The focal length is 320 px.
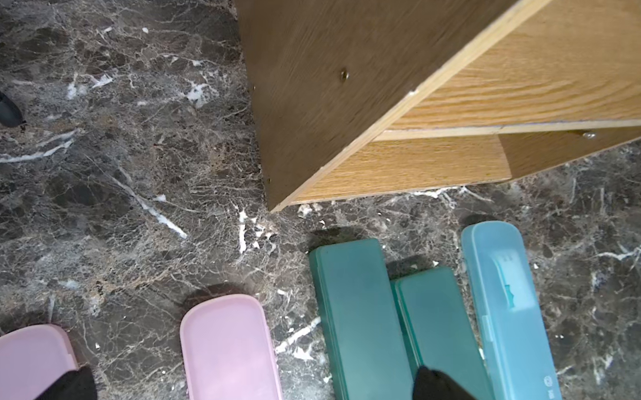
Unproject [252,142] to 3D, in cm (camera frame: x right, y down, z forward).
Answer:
(-7.4, -5.7, 33.1)

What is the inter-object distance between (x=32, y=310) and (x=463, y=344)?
0.386m

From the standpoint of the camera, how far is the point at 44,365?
0.645 feet

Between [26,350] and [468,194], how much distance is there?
473mm

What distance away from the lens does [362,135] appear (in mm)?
176

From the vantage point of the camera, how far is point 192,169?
0.973 feet

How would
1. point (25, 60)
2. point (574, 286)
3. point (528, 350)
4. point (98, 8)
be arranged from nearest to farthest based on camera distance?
point (25, 60)
point (98, 8)
point (528, 350)
point (574, 286)

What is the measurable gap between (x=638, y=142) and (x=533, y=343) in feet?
1.384

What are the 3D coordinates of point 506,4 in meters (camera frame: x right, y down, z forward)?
(0.053, -0.054, 0.108)

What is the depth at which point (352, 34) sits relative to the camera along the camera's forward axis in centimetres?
17.4

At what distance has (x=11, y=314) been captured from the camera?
20.5 cm

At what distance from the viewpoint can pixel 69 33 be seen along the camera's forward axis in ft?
0.909

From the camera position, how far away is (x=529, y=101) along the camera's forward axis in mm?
231

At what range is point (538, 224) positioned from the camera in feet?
1.561

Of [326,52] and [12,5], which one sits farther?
[12,5]

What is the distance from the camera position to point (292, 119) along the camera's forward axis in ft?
0.821

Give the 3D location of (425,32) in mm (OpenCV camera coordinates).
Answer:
(38, -60, 133)

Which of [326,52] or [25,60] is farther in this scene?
[25,60]

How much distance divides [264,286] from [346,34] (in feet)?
0.692

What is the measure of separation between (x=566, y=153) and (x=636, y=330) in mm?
266

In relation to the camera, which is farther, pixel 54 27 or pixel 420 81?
pixel 54 27

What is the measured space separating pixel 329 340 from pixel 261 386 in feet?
0.242

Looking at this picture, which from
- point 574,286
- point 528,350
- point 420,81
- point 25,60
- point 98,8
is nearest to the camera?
point 420,81
